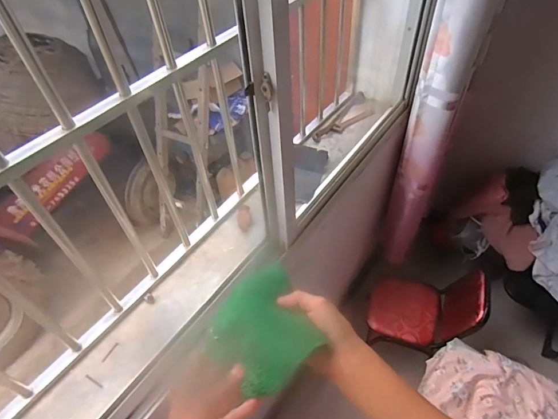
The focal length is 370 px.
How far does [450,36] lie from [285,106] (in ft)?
2.290

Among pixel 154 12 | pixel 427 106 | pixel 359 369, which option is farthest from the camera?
pixel 427 106

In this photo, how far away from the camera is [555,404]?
4.025ft

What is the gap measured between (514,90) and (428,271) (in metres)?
1.017

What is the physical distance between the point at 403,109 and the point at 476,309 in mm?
828

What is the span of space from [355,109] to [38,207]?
1162 millimetres

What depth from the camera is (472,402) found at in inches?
48.94

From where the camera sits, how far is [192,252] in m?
1.078

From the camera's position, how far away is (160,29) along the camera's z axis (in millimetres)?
727

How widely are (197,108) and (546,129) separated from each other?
200.2cm

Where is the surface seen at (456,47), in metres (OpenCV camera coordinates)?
(0.521, -0.475, 1.092)

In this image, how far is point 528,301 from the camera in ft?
5.804

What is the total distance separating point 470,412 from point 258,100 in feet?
4.085

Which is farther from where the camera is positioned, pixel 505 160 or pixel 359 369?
pixel 505 160

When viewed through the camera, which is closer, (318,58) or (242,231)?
(242,231)

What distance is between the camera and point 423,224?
2.069m

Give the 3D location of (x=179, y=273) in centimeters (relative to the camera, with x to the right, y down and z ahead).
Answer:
(-27.4, 17.7, 103.3)

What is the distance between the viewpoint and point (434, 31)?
3.720 ft

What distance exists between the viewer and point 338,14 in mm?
1280

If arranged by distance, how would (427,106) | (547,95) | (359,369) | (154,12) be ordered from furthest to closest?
(547,95)
(427,106)
(154,12)
(359,369)

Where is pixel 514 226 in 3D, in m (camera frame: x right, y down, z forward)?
(1.166, 0.086, 1.800)

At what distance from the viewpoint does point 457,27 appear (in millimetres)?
1068
